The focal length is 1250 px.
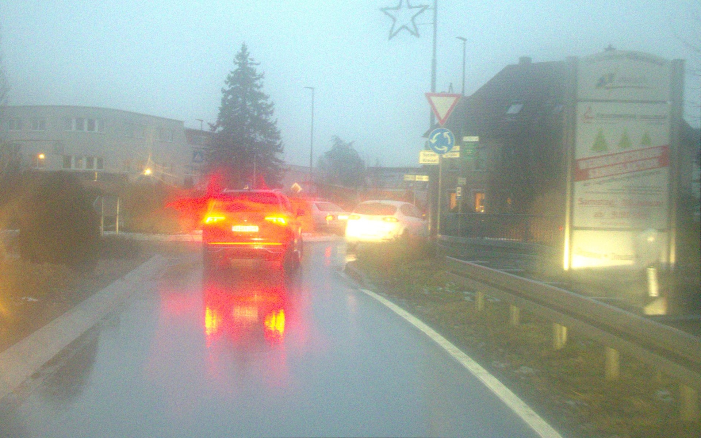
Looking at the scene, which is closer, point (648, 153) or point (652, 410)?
point (652, 410)

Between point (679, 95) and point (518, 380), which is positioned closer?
point (518, 380)

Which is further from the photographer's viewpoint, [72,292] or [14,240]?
[72,292]

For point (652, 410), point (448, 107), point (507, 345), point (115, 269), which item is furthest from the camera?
point (448, 107)

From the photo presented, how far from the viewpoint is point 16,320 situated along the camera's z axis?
495 inches

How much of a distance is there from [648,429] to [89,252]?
12.9 meters

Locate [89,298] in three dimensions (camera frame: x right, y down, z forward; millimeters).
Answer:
(-3471, 1119, 16783)

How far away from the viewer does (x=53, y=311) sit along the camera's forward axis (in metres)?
14.7

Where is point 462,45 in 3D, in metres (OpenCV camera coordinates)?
(2.52, -3.69, 27.49)

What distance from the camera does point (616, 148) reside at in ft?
41.8

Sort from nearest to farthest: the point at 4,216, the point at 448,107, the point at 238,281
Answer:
the point at 4,216
the point at 238,281
the point at 448,107

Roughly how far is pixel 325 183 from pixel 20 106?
6550cm

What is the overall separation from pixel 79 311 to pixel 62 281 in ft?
7.07

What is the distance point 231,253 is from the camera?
24.3 meters

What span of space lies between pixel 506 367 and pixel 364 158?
1681cm

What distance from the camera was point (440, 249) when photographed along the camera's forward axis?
27683 millimetres

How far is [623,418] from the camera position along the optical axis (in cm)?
855

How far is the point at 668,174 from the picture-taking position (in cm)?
1273

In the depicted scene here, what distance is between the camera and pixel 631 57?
12.7m

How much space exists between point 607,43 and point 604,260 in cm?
220

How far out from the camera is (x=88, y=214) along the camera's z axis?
19.5 meters

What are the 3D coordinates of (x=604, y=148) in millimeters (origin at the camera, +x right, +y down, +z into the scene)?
(2613, -669, 12775)

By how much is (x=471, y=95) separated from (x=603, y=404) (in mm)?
18674
